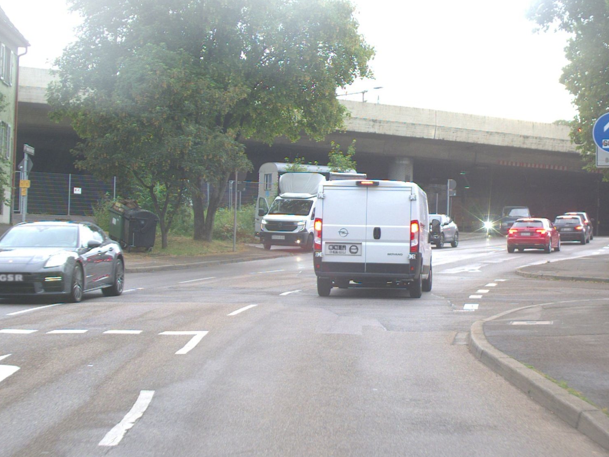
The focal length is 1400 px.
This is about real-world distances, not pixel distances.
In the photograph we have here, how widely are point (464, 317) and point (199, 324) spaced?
15.2 feet

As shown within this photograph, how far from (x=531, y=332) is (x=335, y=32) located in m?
35.0

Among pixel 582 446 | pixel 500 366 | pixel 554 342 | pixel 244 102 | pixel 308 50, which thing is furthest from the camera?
pixel 308 50

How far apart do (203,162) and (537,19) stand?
12449mm

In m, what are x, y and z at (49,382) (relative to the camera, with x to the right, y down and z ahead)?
(-2.37, 1.42, 13.00)

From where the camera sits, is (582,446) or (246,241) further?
(246,241)

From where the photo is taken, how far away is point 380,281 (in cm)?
2622

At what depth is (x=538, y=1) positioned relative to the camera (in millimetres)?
40984

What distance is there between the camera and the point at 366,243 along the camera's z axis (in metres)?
26.1

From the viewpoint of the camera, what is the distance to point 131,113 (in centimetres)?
4766

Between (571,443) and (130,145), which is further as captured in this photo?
(130,145)

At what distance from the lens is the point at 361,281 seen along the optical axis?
94.5 ft

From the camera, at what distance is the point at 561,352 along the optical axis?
50.0 feet

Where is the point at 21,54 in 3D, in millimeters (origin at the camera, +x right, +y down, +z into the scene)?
(-11073, -6764, 54835)

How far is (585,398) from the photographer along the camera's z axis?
441 inches

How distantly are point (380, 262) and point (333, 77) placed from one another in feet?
91.0

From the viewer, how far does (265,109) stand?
5194 centimetres

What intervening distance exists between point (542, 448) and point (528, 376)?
3.30 m

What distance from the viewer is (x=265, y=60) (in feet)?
170

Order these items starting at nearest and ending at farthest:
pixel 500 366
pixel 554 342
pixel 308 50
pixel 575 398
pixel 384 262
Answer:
pixel 575 398
pixel 500 366
pixel 554 342
pixel 384 262
pixel 308 50

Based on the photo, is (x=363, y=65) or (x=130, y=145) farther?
(x=363, y=65)

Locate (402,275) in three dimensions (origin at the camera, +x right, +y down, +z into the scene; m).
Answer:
(1.82, 0.87, 26.03)

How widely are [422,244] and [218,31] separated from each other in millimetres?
25818
